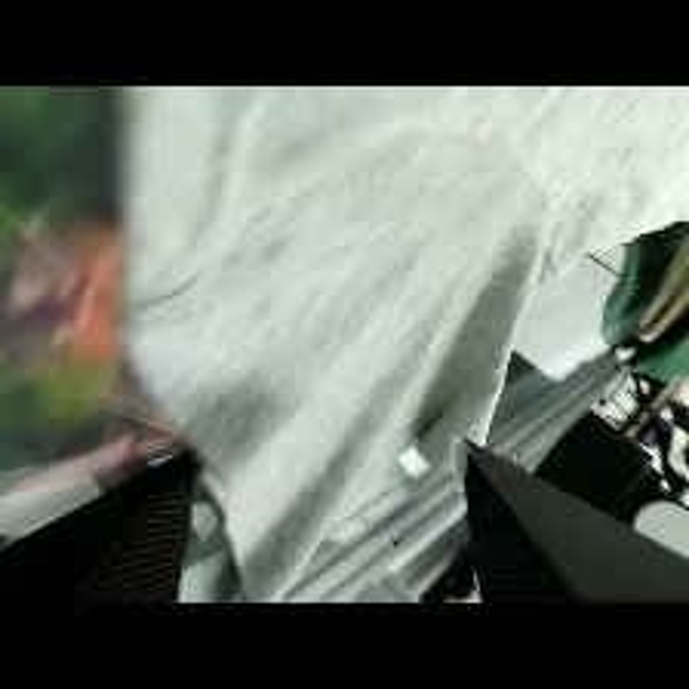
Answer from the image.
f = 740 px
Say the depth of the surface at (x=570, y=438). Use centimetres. 66.2 centimetres.
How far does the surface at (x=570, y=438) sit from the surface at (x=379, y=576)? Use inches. Estimated: 13.1 inches.
